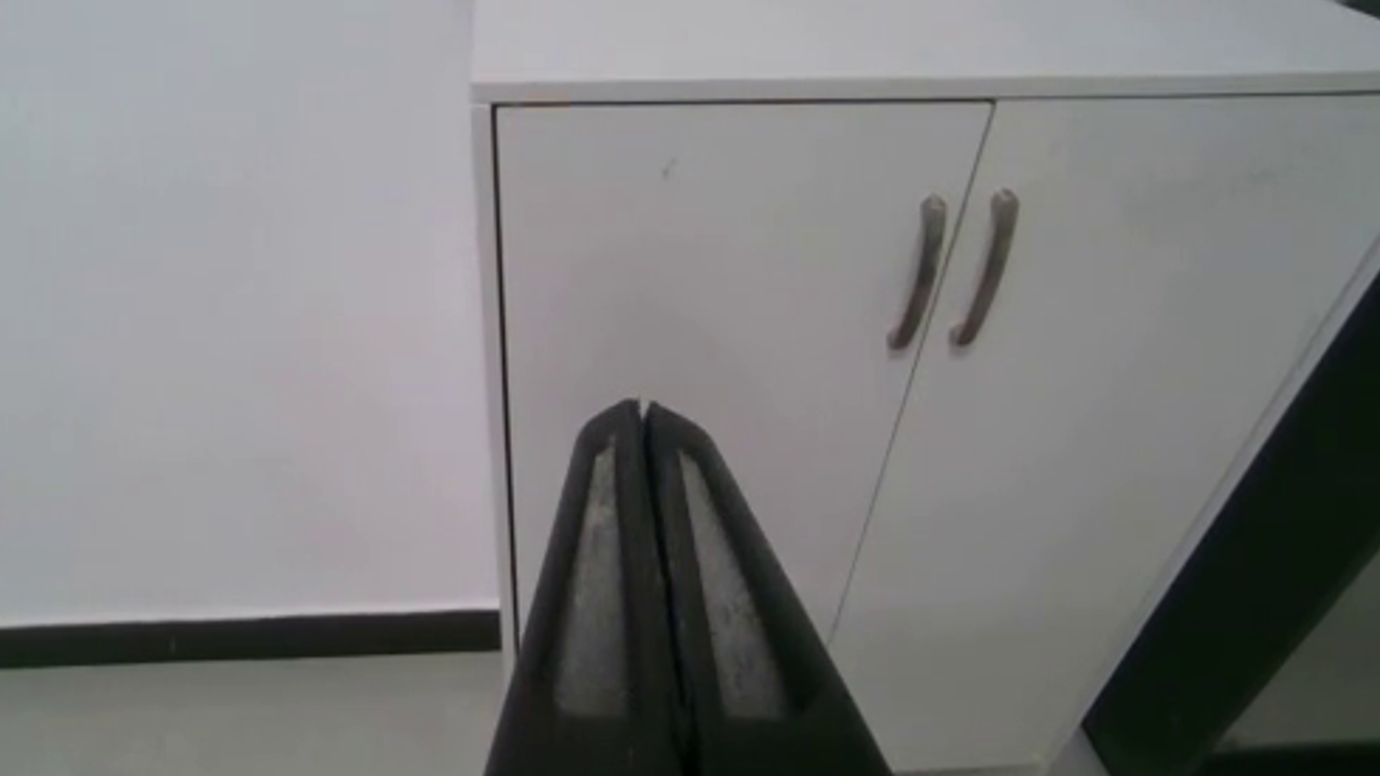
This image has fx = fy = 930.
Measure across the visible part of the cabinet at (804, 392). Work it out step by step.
Actual size: about 42.1 cm
Opposite edges: (495, 392), (1291, 392)
Size in the image = 1291 - 495 = 796 px
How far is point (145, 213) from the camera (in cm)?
62.9
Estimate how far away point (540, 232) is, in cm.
39.0
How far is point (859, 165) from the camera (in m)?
0.386
